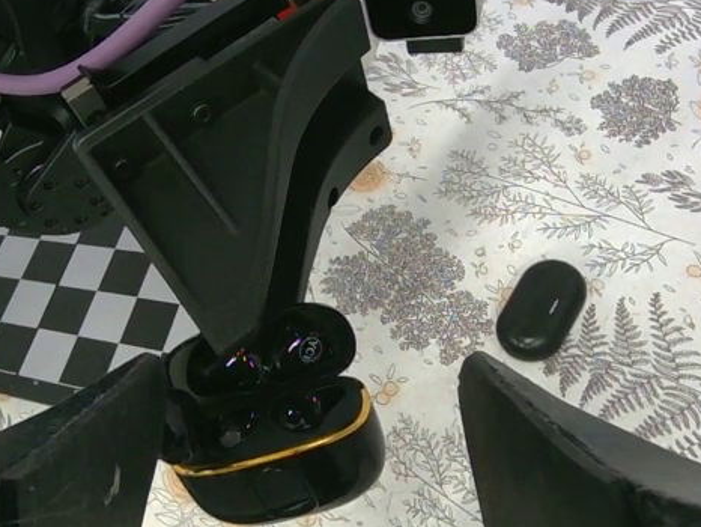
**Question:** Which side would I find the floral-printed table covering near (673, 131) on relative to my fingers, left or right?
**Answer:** Right, as far as I can tell.

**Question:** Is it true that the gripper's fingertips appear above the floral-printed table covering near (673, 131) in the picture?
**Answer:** No.

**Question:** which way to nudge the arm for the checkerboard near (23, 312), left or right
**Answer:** Easy: left.

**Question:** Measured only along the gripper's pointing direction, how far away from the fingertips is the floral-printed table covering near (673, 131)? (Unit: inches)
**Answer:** 10.9 in in the pointing direction.

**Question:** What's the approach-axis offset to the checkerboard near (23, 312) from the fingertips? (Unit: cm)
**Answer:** 21.3 cm along the approach axis.

